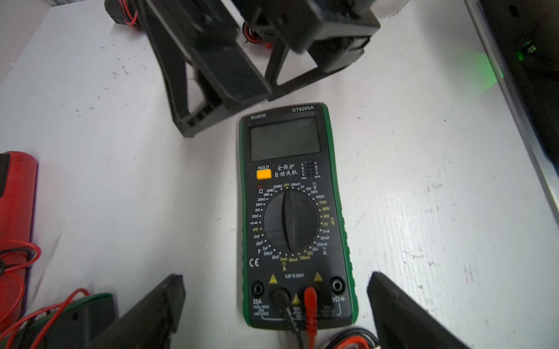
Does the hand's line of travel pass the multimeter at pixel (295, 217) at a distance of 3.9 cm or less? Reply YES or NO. YES
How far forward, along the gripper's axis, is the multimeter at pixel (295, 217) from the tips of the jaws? approximately 5.6 cm
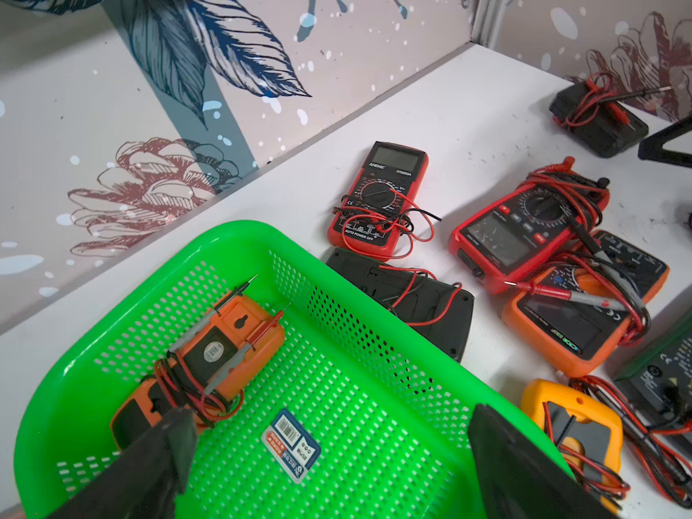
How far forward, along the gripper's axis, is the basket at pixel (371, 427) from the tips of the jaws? approximately 11.9 cm
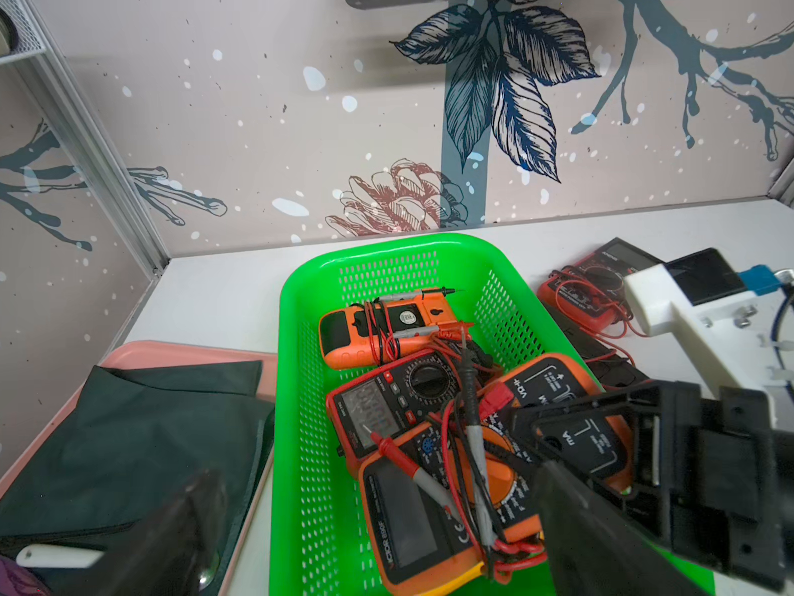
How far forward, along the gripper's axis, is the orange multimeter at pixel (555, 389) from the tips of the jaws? approximately 9.5 cm
